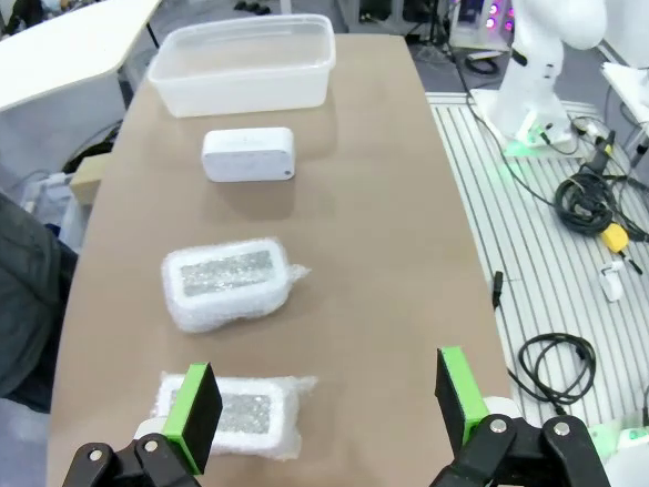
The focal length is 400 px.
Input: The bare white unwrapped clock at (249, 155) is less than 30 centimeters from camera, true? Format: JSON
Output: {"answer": false}
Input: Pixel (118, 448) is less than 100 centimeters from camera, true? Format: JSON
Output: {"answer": true}
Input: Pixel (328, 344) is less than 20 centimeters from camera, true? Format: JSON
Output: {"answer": false}
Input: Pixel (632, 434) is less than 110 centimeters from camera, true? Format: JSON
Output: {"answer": true}
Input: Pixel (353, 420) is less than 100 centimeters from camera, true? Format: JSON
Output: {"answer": true}
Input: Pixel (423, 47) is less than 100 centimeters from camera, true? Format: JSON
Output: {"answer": false}
